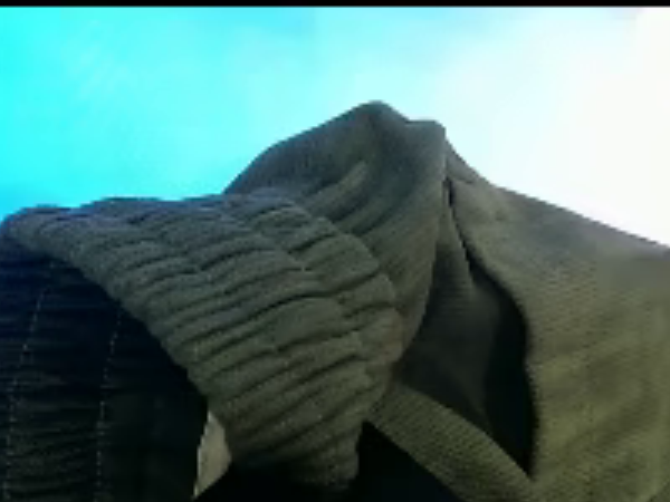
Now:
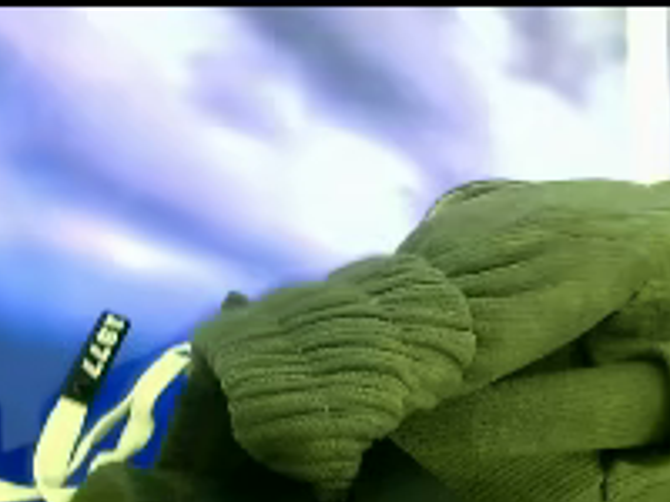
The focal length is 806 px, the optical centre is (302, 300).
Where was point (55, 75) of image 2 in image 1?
out of view
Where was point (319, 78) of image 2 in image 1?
out of view
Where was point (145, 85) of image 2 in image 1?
out of view
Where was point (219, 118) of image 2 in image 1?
out of view
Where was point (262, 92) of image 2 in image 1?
out of view
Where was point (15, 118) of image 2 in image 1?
out of view
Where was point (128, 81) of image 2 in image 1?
out of view
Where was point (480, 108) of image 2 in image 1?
out of view
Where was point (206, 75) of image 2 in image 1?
out of view
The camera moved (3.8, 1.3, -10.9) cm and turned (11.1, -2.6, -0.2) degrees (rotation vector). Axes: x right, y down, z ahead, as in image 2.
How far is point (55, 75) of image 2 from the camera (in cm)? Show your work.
Same point in image 1: out of view, so can't triangulate
Depth by eye ≈ 35.1 cm
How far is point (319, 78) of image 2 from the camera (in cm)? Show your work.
Same point in image 1: out of view, so can't triangulate
Depth by eye ≈ 39.4 cm
